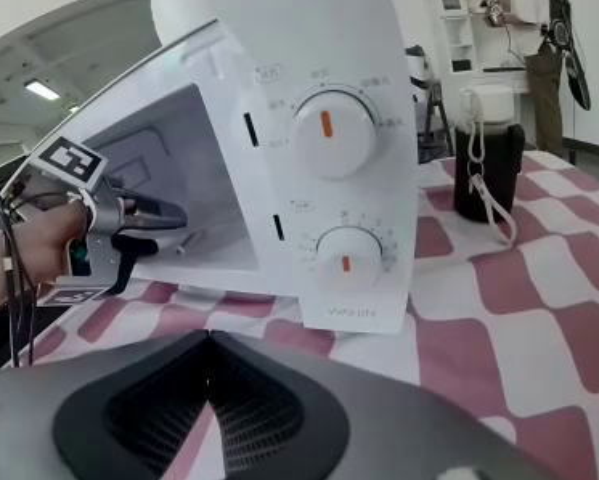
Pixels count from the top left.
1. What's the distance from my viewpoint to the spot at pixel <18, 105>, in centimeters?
It's 160.7 centimeters away.
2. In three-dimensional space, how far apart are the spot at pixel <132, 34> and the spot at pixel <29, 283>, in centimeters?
Close to 362.8 centimeters.
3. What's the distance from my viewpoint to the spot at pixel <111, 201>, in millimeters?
Depth: 170 millimeters.
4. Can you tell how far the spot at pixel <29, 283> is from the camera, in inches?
4.3 inches, roughly.
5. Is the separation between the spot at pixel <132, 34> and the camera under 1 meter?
nope
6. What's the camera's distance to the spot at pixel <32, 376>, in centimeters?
Roughly 3.9 centimeters.
